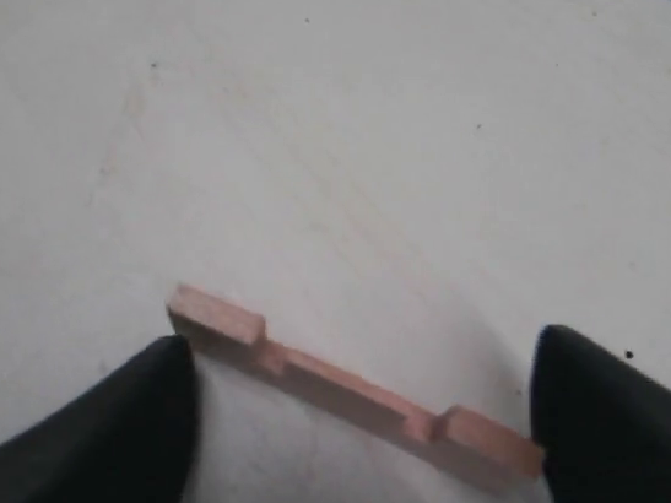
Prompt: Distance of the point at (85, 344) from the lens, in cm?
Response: Approx. 12.9cm

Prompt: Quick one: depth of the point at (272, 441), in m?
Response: Approx. 0.126m

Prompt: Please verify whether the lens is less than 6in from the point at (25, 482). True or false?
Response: True

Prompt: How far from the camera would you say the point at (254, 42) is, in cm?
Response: Approx. 17.2cm

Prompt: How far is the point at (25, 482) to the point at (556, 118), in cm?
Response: Approx. 15.9cm

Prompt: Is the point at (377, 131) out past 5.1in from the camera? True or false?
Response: True

